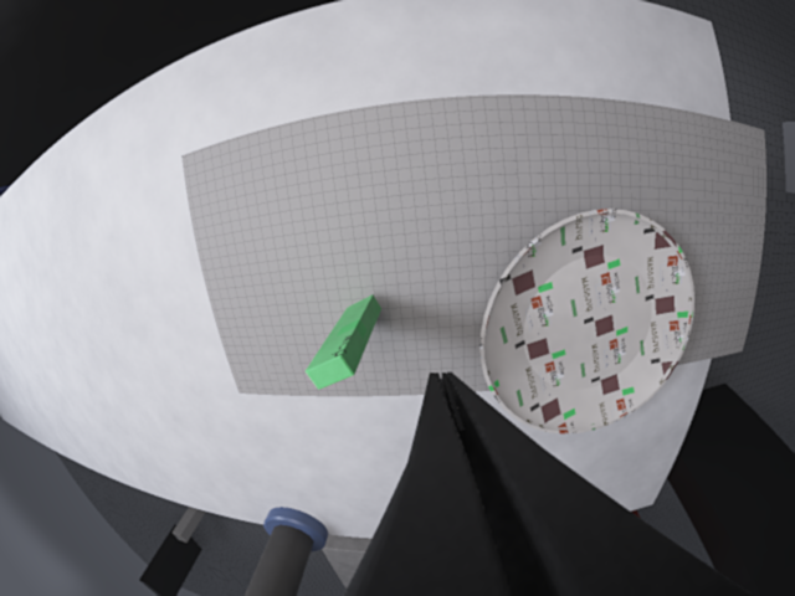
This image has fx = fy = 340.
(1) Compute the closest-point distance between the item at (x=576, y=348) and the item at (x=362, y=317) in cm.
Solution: 7.6
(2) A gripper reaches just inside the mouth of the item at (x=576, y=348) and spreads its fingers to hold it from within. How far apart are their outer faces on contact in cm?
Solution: 19.2
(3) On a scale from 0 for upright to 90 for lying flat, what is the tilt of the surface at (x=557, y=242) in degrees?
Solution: 64
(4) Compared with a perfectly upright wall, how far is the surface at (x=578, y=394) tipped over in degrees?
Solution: 73
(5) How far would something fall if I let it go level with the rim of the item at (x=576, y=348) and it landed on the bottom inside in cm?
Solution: 1.8
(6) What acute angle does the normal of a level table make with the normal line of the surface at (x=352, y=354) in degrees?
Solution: 90
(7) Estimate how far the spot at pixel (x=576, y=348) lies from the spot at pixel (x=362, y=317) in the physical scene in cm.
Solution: 18.0
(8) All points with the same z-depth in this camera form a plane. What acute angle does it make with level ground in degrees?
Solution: 21
